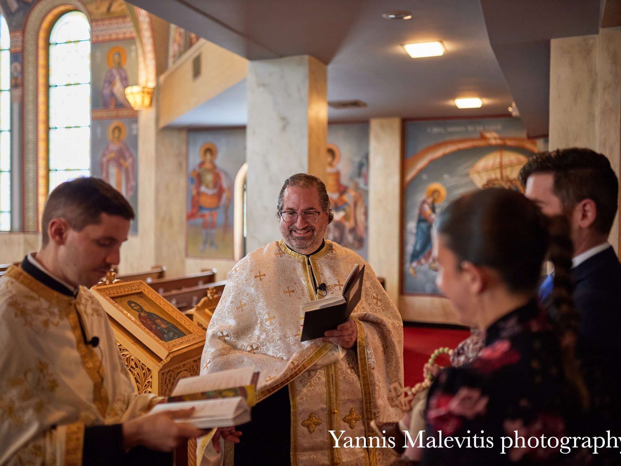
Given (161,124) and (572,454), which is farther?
(161,124)

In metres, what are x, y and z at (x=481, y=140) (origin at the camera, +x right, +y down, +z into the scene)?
(3.02, -1.63, 9.84)

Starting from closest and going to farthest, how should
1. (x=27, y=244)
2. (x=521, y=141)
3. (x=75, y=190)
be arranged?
1. (x=75, y=190)
2. (x=521, y=141)
3. (x=27, y=244)

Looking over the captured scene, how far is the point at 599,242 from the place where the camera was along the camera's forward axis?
1.60 metres

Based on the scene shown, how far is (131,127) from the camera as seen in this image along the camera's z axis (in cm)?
1147

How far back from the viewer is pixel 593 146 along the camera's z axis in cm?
434

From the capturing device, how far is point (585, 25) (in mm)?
4265

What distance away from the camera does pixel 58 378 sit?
5.17 ft

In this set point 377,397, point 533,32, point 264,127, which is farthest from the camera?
point 264,127

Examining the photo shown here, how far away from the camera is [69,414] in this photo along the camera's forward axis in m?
1.57

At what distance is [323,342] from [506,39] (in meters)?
3.29

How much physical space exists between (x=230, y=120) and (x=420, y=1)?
6.80 meters

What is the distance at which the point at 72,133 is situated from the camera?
41.3 ft

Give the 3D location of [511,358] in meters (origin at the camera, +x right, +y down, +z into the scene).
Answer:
(0.42, 0.26, 1.17)

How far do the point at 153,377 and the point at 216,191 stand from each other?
28.0ft

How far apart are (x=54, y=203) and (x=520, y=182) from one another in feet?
5.02

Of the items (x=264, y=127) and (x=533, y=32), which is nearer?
(x=533, y=32)

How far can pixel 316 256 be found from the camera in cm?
296

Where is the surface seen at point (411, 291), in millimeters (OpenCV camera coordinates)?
(1859, 1087, 10246)

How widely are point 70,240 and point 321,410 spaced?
1.57 m

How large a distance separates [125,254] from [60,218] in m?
10.4

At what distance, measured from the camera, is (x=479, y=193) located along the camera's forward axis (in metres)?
1.27

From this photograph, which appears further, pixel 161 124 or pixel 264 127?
pixel 161 124
